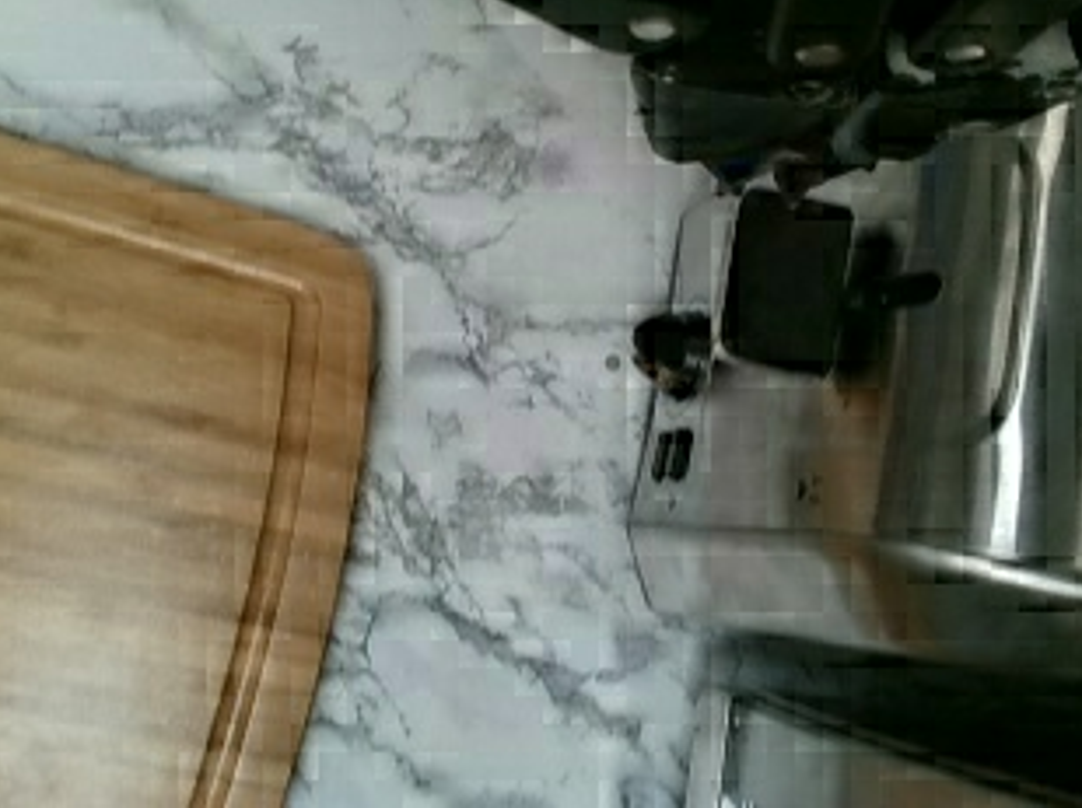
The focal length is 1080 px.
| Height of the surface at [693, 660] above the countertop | 0.000m |
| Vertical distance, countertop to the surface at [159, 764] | 0.017m |
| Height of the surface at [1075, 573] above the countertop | 0.178m |
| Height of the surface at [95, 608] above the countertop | 0.018m |
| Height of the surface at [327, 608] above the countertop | 0.017m |
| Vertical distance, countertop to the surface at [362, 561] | 0.000m |
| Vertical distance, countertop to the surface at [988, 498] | 0.173m |
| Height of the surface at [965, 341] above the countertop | 0.172m |
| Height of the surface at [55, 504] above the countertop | 0.018m |
